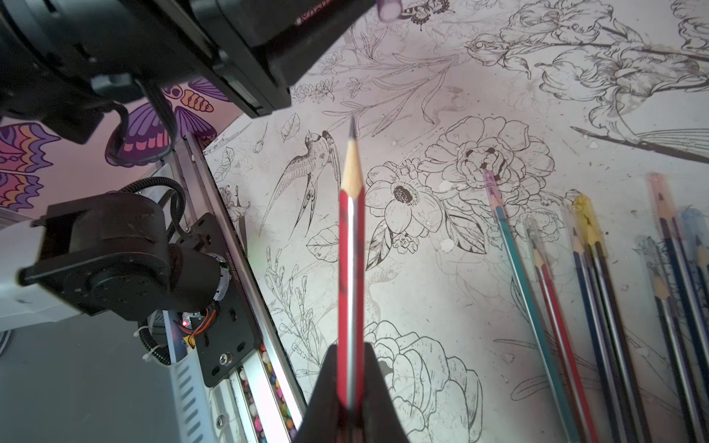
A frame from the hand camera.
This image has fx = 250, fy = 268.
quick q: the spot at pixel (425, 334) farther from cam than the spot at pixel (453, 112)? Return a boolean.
false
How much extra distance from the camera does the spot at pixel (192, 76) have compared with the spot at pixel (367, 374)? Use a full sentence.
The additional distance from the camera to the spot at pixel (192, 76), beyond the spot at pixel (367, 374), is 3.8 cm.
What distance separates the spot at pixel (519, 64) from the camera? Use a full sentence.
From the lens, the spot at pixel (519, 64) is about 26.7 cm away.
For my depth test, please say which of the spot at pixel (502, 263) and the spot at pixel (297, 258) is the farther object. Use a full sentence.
In this photo, of the spot at pixel (502, 263) and the spot at pixel (297, 258), the more distant one is the spot at pixel (297, 258).
